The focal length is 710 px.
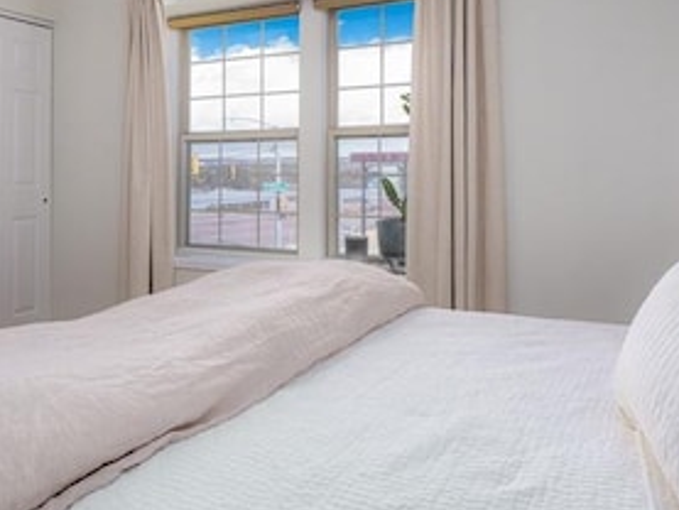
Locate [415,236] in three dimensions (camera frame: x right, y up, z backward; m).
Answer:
(0.31, 0.10, -3.35)

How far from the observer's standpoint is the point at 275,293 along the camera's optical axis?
1.78 meters

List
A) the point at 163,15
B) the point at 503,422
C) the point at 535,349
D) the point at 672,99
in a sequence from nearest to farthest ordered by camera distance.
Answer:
the point at 503,422, the point at 535,349, the point at 672,99, the point at 163,15

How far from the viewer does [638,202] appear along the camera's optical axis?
311 cm

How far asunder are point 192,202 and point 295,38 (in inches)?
44.8

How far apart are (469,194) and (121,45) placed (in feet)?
7.03

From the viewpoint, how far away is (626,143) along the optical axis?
310 cm

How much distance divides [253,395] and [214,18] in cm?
304

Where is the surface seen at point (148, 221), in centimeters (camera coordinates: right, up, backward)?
(-107, 18, -388)

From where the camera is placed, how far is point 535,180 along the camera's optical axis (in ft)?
10.6

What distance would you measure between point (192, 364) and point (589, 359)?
90 cm

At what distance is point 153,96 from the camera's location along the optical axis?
3801 millimetres

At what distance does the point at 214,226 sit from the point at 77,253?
0.89 metres

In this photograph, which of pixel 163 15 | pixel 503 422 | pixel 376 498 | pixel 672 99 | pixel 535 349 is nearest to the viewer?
pixel 376 498

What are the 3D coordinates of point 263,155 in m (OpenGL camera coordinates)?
(-0.44, 0.56, -3.97)

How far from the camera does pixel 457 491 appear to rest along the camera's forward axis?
99cm

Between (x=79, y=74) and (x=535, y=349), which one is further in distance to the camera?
(x=79, y=74)

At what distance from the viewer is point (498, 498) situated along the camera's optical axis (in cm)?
97

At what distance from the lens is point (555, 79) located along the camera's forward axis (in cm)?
316

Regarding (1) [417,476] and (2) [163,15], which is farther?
(2) [163,15]

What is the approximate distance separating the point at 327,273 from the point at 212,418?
864mm

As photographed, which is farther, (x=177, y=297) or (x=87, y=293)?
(x=87, y=293)

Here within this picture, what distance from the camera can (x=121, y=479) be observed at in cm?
94
